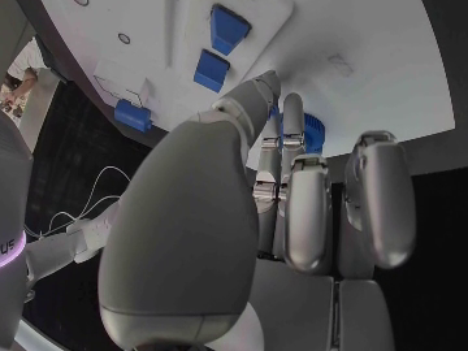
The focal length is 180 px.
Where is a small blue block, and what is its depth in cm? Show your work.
Location: (229, 27)
Opposite edges: (214, 48), (234, 13)
Apparent size = √((234 - 214)² + (48 - 13)²) = 40 px
Real size ≈ 2.0 cm
Depth = focal length × real size / apparent size = 180 × 2.0 / 40 = 9.0 cm
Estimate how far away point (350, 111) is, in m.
0.136
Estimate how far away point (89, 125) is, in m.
1.192
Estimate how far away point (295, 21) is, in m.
0.087
